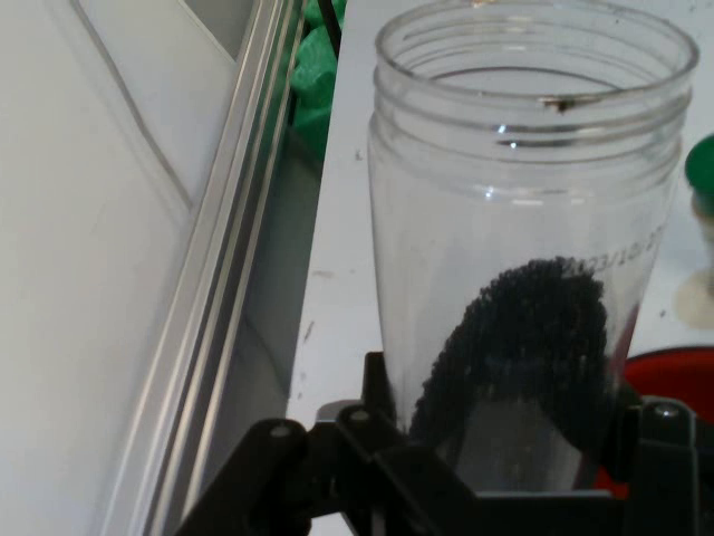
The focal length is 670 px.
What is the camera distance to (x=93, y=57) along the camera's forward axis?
703 mm

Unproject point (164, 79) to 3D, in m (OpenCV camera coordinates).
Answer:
(-0.225, -0.220, 0.793)

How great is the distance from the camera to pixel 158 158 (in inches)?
29.52

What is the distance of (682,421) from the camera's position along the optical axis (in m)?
0.140

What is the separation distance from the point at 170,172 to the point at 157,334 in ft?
0.671

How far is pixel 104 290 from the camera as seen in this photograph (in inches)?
25.10

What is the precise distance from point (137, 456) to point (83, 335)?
0.122 meters

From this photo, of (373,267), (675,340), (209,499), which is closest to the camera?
(209,499)

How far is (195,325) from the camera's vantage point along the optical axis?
2.044 feet

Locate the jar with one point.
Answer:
[523,257]

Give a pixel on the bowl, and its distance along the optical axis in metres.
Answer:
[668, 384], 0.318 metres

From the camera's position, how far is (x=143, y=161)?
728mm

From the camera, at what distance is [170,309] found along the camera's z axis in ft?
2.146

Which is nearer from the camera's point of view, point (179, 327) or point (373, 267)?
point (373, 267)

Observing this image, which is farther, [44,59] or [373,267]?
[44,59]

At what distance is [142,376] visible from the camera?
62.6 centimetres

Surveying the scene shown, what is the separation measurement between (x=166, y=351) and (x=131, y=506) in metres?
0.139

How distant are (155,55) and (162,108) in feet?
0.223

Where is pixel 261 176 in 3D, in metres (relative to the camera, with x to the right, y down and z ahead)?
(-0.112, -0.106, 0.787)
